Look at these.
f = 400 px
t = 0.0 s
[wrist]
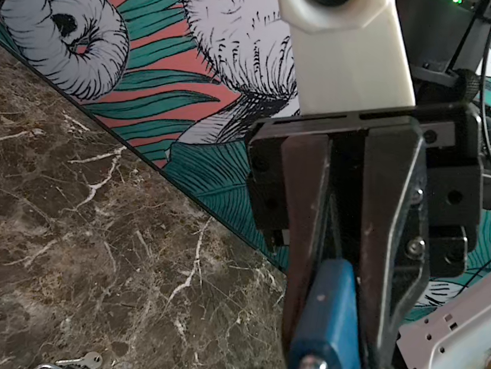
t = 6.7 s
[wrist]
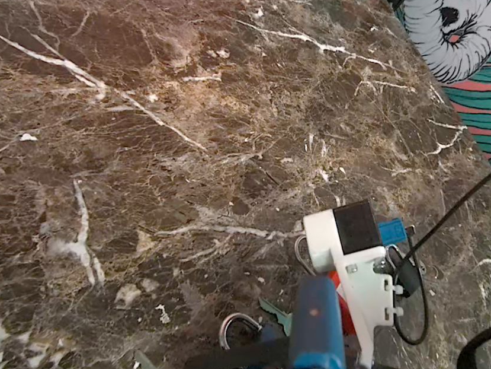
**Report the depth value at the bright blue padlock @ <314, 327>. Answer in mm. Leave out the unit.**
90

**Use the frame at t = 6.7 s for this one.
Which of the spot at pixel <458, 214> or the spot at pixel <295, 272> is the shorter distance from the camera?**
spot at pixel <295, 272>

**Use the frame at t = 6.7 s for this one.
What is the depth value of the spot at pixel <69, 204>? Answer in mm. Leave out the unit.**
292

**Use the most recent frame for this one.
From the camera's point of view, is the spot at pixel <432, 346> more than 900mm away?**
No

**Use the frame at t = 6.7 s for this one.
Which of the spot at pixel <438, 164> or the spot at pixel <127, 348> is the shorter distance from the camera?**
spot at pixel <127, 348>

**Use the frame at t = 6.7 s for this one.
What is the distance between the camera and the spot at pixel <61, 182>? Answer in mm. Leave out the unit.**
297

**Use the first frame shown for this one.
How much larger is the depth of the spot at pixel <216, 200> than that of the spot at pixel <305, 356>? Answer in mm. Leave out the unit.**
703

